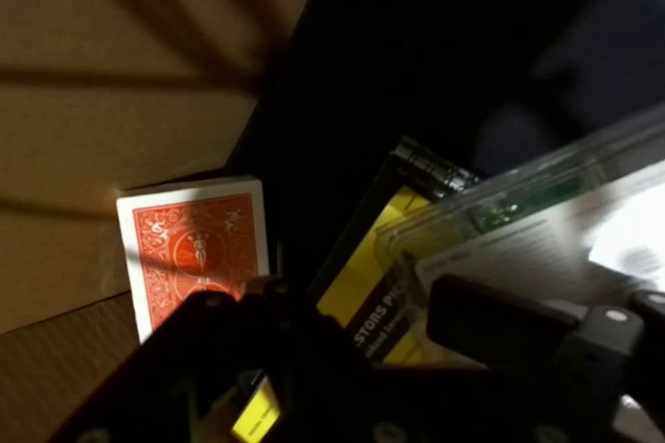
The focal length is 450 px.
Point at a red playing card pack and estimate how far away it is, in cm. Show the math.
Pixel: (193, 226)
Endpoints: (127, 267), (265, 244)
Size in the image = √((265 - 127)² + (267 - 244)²) = 140 px
Physical size ≈ 6.6 cm
Depth = focal length · physical size / size in the image = 450 · 6.6 / 140 = 21.2 cm
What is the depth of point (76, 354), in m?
0.230
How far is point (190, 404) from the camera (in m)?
0.097
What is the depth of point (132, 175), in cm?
20.8
